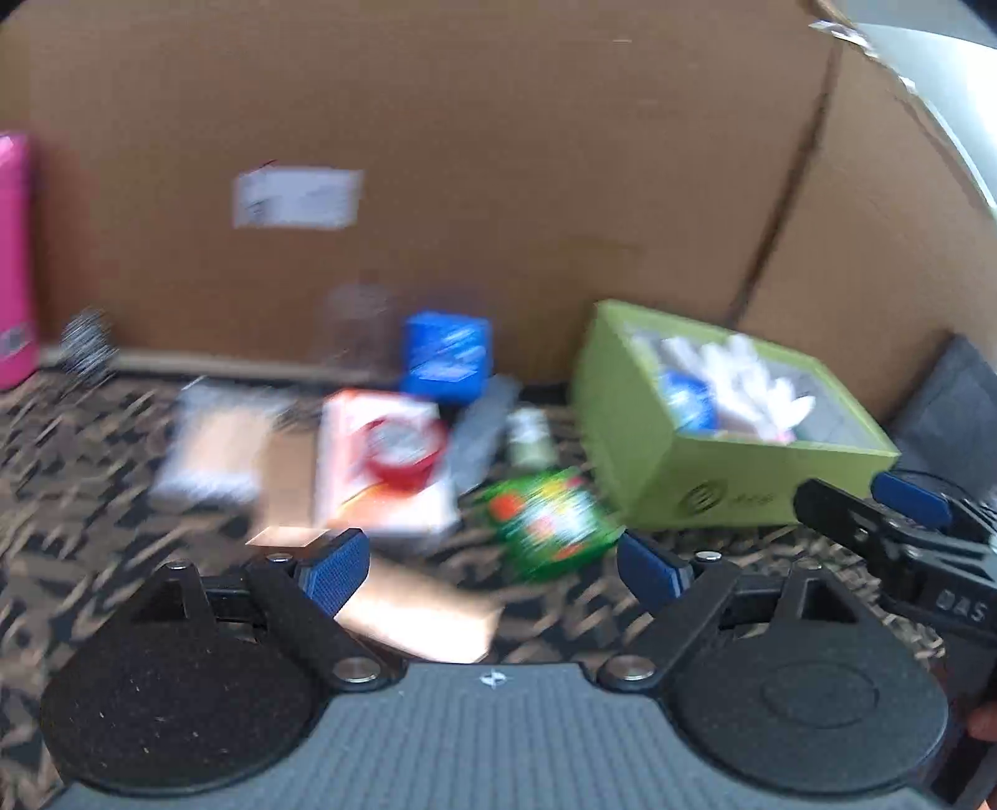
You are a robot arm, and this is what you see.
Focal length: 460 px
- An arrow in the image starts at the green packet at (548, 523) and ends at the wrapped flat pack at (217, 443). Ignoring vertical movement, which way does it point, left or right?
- left
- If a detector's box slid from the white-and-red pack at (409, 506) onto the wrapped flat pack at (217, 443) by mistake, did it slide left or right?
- left
